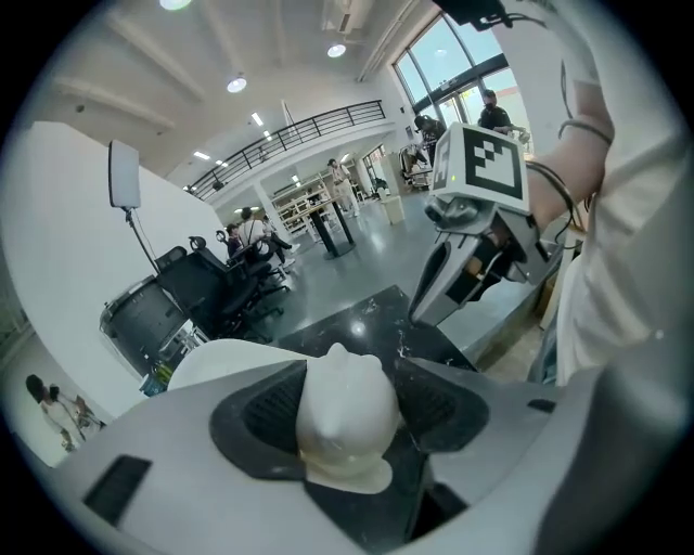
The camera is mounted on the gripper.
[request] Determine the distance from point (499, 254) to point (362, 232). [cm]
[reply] 296 cm
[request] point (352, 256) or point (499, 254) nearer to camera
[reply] point (499, 254)
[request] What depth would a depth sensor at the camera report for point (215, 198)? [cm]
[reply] 410 cm
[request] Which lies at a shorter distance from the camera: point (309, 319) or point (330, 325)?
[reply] point (330, 325)
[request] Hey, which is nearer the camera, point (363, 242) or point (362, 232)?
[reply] point (363, 242)
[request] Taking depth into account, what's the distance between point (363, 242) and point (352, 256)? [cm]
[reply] 43 cm
